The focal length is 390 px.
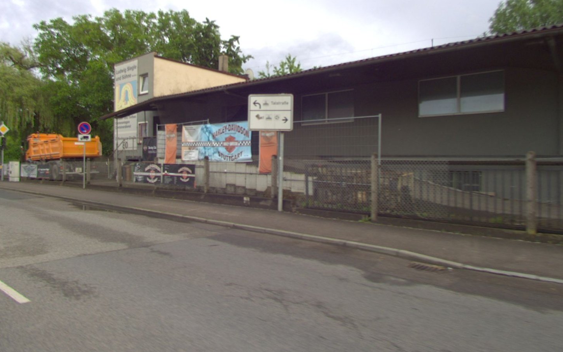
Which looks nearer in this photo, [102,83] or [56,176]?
[56,176]

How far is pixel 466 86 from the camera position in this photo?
13245 millimetres

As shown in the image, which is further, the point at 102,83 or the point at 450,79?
the point at 102,83

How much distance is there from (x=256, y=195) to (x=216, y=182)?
2019mm

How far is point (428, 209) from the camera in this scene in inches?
347

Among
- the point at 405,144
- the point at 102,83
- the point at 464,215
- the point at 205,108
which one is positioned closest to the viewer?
the point at 464,215

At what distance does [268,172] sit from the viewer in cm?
1284

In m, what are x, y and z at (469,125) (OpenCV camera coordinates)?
(6.00, -1.59, 13.12)

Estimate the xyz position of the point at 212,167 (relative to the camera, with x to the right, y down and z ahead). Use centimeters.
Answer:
(-260, -30, 1429)

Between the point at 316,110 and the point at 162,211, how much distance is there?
8.07 meters

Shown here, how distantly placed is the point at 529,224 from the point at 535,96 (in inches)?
216

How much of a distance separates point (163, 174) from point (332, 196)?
7.14 m

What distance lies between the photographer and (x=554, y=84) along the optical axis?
11.8 meters

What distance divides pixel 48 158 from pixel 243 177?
18.0m

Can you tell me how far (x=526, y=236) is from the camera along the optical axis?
25.4ft

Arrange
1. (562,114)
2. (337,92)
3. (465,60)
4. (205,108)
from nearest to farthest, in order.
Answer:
(562,114) < (465,60) < (337,92) < (205,108)

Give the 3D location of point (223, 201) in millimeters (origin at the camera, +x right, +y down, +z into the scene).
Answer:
(-1932, 815, 12680)

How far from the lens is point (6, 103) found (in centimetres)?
2899

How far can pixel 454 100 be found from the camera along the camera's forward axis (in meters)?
13.5

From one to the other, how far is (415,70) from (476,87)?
1.99m

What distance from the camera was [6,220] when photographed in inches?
393

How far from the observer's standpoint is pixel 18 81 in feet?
99.9

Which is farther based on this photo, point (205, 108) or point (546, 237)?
point (205, 108)
